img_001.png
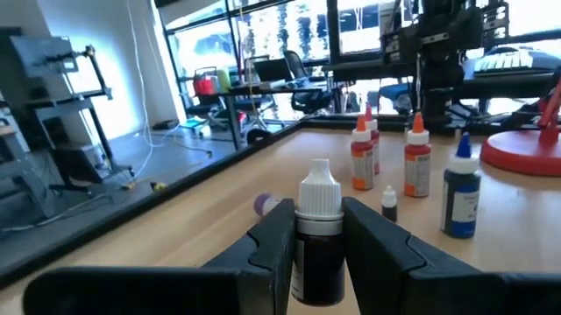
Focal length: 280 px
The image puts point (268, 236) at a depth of seven centimetres.
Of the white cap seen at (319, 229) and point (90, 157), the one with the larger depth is point (90, 157).
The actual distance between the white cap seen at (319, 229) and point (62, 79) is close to four hundred seven centimetres.
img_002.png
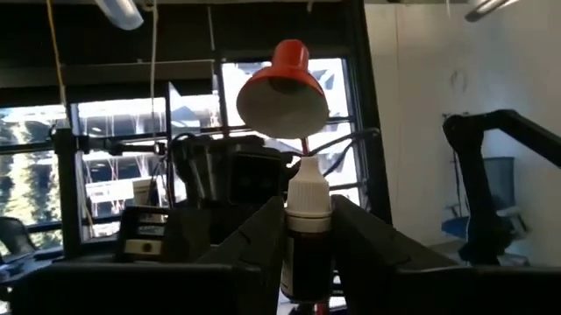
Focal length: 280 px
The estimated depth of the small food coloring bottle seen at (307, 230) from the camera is nine centimetres.
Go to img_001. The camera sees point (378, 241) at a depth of seven centimetres.
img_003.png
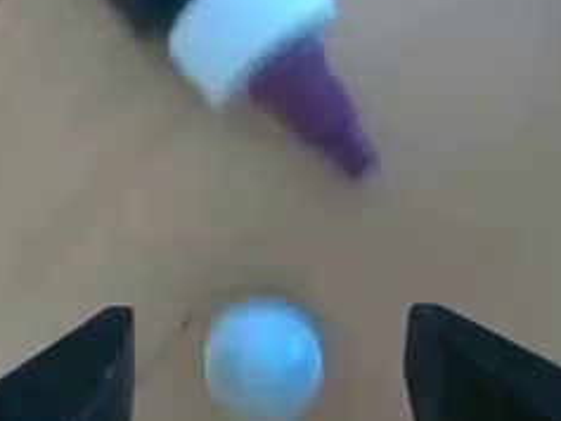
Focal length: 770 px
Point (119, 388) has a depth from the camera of nine centimetres.
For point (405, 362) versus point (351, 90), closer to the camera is point (405, 362).
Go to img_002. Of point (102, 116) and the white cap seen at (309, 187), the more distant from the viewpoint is point (102, 116).
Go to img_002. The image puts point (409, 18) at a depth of two hundred eighty-eight centimetres.
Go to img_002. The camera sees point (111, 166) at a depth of two hundred forty-nine centimetres.
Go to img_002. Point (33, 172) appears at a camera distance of two hundred fifty centimetres.
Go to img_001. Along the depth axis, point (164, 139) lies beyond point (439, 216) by four hundred thirty-six centimetres.
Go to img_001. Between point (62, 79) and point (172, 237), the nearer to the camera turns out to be point (172, 237).
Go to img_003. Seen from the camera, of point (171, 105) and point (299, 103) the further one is point (171, 105).
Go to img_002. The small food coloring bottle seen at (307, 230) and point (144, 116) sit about two hundred eighty-seven centimetres from each other.
